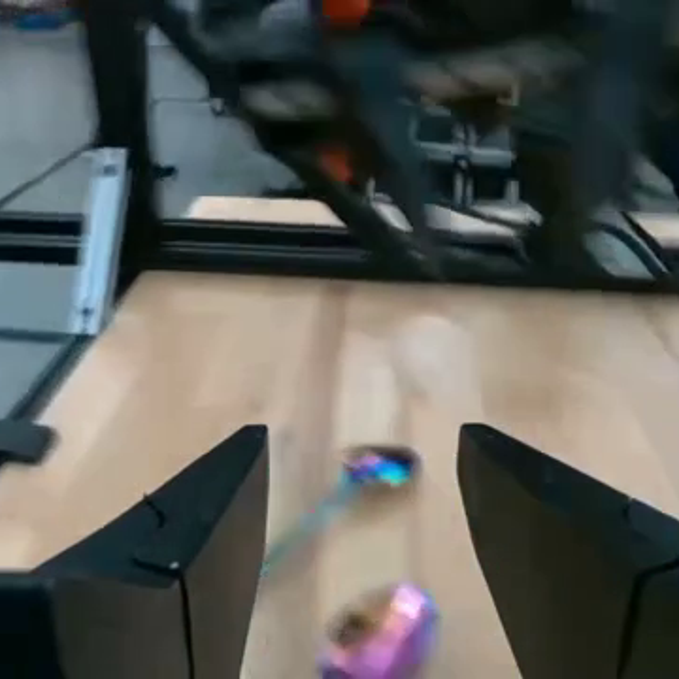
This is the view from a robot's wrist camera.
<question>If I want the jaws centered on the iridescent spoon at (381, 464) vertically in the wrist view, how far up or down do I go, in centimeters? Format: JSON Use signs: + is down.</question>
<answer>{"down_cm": 11.6}</answer>
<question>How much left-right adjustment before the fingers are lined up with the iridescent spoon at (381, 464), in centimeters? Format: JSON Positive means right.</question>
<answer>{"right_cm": 3.1}</answer>
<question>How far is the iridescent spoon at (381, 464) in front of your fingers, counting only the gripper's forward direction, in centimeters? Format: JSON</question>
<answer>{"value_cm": 18.1}</answer>
